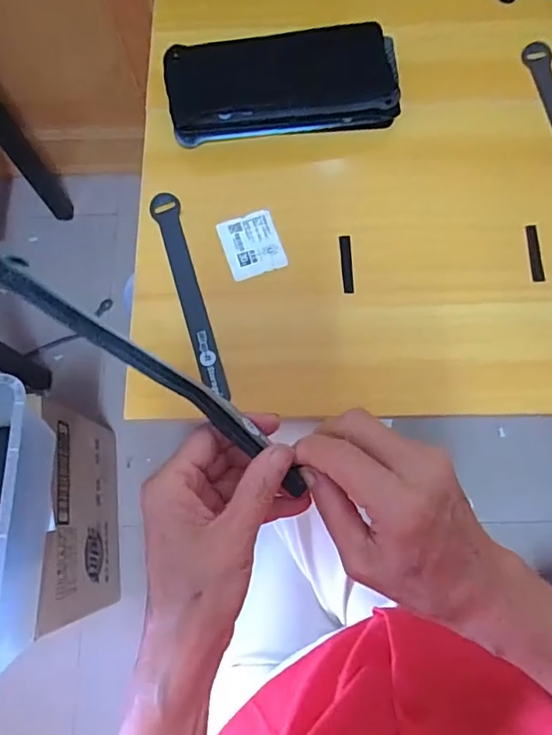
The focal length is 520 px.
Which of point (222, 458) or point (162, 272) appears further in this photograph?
point (162, 272)

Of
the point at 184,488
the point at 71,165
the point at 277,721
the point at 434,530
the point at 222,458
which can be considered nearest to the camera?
the point at 434,530

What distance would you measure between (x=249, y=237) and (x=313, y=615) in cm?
33.7

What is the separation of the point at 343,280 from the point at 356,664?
0.290 meters

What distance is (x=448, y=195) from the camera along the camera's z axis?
48.5cm

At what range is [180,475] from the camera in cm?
25.4

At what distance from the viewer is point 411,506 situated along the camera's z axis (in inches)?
8.79

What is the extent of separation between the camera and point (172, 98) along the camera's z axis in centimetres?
46.8

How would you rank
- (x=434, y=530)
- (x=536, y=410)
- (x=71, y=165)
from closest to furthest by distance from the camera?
1. (x=434, y=530)
2. (x=536, y=410)
3. (x=71, y=165)

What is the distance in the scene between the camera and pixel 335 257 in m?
0.452

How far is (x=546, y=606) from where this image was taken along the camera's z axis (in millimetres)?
261

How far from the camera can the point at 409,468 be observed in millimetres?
237

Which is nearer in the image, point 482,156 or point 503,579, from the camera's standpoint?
point 503,579

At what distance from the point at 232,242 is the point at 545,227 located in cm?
27.3

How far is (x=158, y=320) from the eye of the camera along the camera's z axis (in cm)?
44.5

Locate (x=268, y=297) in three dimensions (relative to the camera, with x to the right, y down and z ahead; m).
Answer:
(-0.006, -0.059, 0.444)

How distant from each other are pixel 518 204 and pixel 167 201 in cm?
31.4

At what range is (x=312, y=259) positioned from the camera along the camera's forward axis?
17.88 inches

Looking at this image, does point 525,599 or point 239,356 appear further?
point 239,356

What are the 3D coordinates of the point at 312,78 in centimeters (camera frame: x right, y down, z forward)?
(3.3, -26.1, 47.0)

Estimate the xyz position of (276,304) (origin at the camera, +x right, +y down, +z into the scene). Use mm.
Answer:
(0, -53, 443)

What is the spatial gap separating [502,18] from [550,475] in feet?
2.278

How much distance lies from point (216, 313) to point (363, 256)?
0.447 ft
